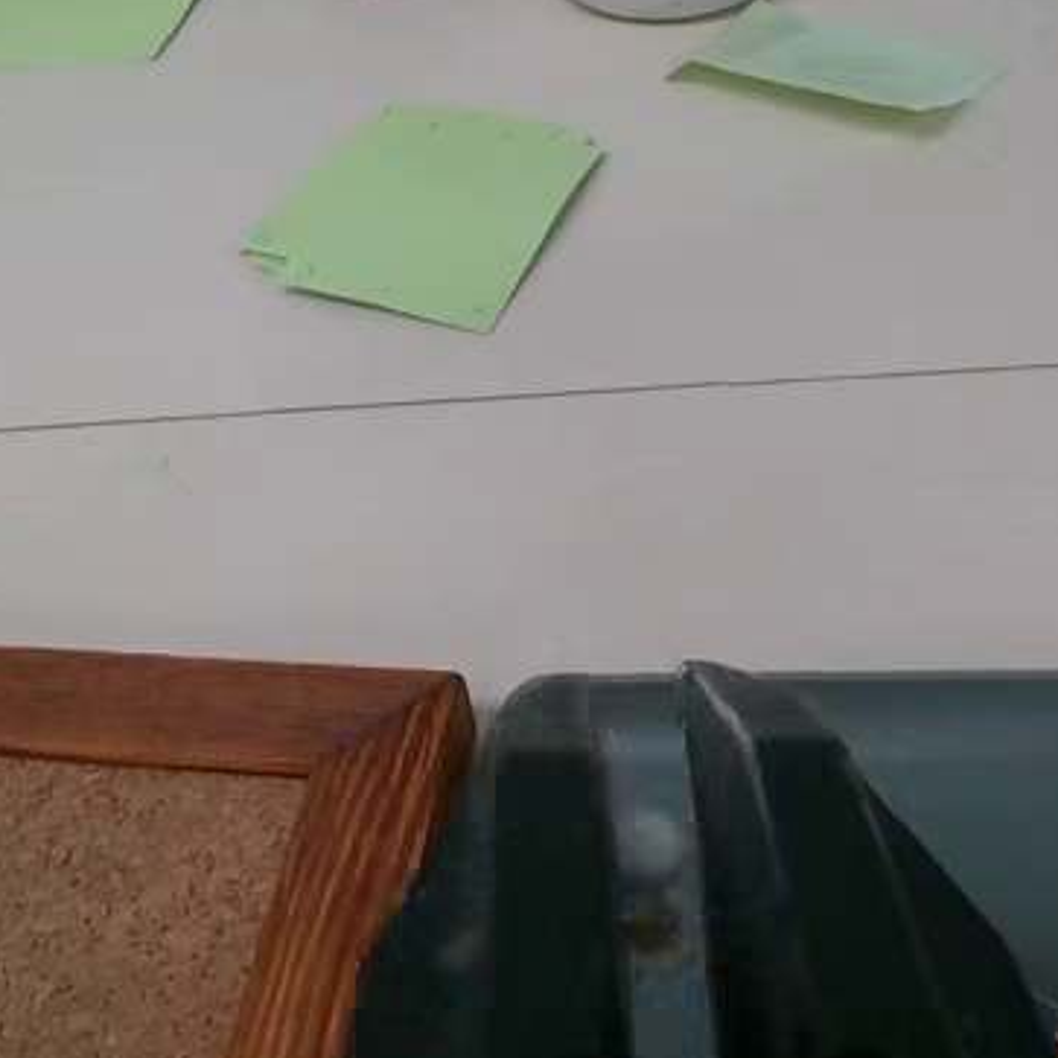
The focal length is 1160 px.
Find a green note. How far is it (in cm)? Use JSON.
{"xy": [770, 48], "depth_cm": 33.3}
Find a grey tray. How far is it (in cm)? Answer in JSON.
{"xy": [1050, 791], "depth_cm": 16.3}
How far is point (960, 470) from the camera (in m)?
0.217
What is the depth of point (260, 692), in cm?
17.6
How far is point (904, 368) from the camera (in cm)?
23.9
